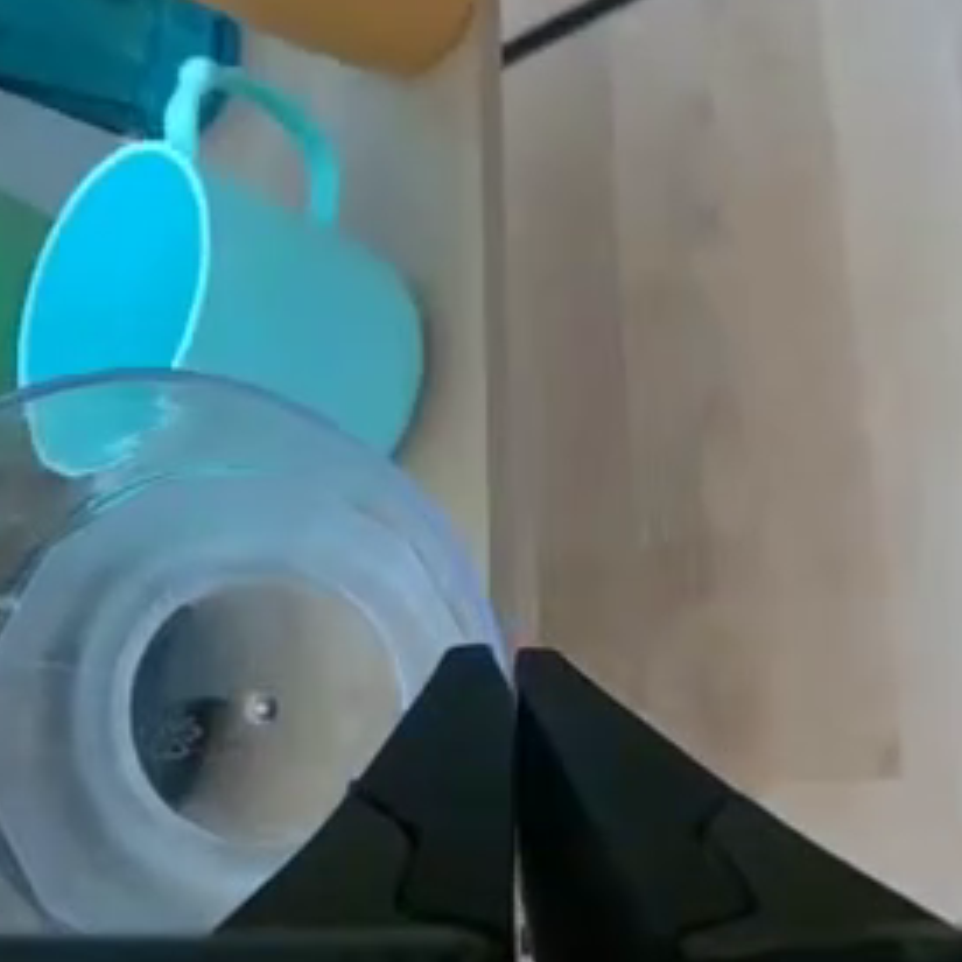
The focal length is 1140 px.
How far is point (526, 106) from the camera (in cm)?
52.6
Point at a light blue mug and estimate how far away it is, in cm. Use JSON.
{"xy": [274, 285], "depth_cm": 28.0}
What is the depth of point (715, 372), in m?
0.43
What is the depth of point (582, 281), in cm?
48.6
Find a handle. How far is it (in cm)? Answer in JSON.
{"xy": [204, 75], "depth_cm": 30.5}
